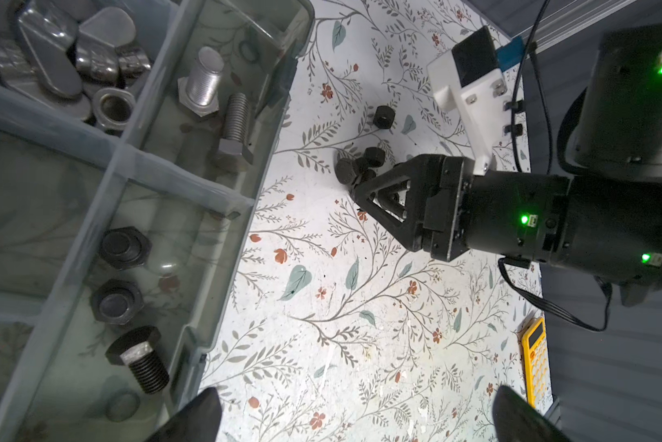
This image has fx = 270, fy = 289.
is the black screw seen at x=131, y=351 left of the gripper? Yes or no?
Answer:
yes
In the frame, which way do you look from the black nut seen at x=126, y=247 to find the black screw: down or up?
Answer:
down
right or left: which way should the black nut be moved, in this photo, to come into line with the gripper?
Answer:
right
